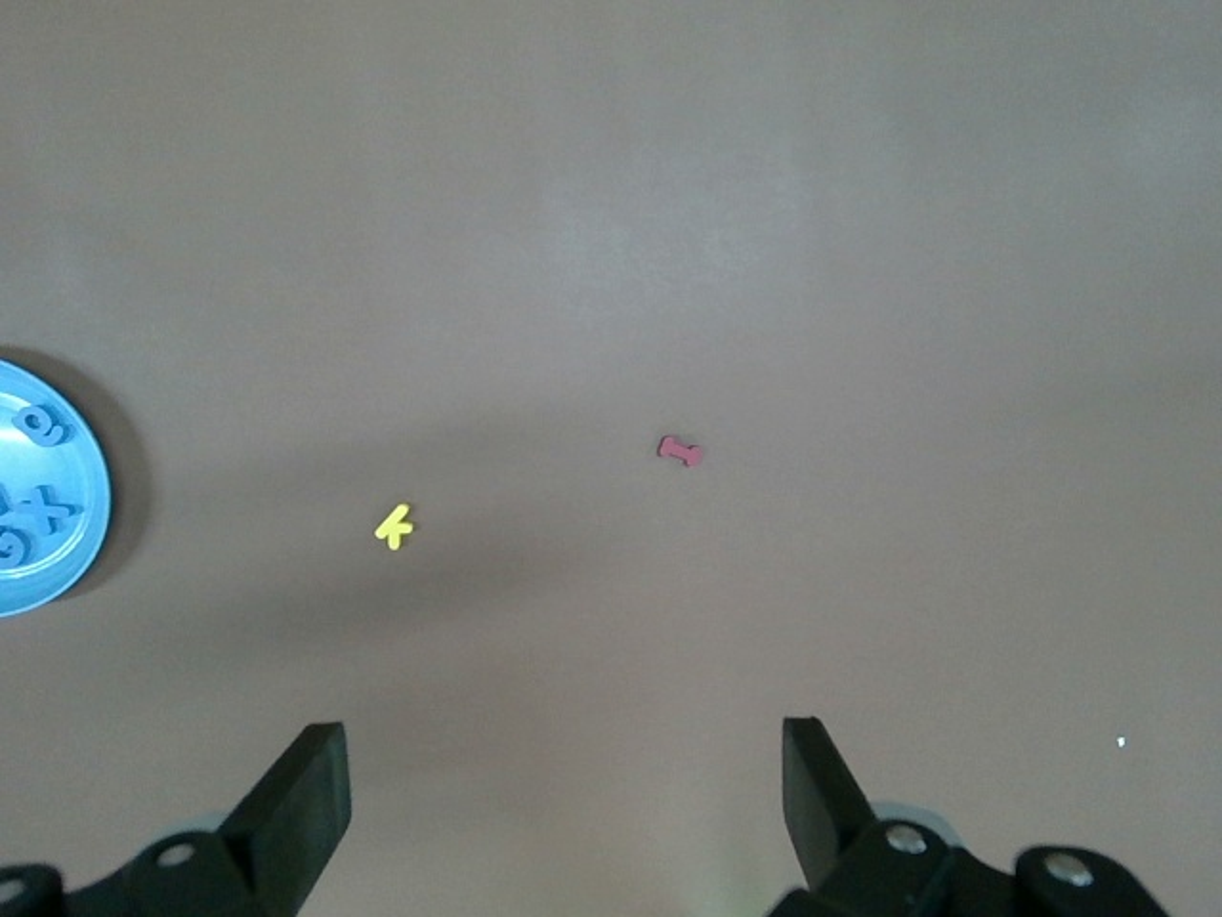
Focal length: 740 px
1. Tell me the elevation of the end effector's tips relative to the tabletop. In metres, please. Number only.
0.428
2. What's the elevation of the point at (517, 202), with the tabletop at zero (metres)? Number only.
0.000
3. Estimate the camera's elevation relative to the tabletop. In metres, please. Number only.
0.579
